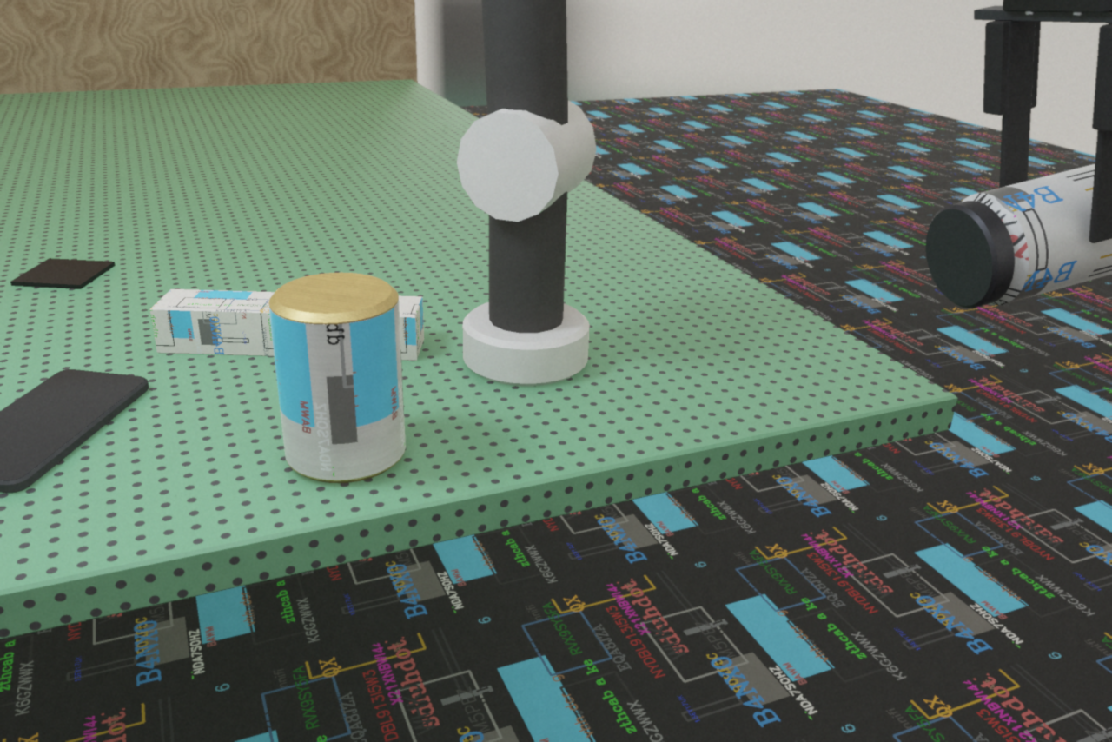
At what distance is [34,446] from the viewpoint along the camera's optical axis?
23.01 inches

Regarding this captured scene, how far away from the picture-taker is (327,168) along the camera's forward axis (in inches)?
49.48

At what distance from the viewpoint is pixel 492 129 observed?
62.6 centimetres

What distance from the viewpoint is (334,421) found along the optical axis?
0.549m

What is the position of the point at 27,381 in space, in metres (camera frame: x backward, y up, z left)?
(-0.679, -0.008, 0.377)

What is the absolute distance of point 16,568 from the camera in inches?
19.31

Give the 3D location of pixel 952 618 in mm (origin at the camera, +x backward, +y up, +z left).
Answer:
(-1498, -389, -624)

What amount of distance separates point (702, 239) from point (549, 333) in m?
2.607

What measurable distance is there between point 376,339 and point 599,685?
0.942 m

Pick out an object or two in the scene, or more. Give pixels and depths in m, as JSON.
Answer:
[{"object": "phone", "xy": [59, 420], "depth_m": 0.613}, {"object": "tile", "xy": [63, 274], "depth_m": 0.863}]

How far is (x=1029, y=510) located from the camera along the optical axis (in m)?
1.781

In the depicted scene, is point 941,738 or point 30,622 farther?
point 941,738

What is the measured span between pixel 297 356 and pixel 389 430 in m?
0.073

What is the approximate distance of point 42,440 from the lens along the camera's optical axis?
59.1 centimetres

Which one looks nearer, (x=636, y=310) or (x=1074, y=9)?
(x=1074, y=9)

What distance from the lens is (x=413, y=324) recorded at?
0.716 meters

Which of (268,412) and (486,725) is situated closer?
(268,412)

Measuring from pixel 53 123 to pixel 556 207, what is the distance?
3.714 ft
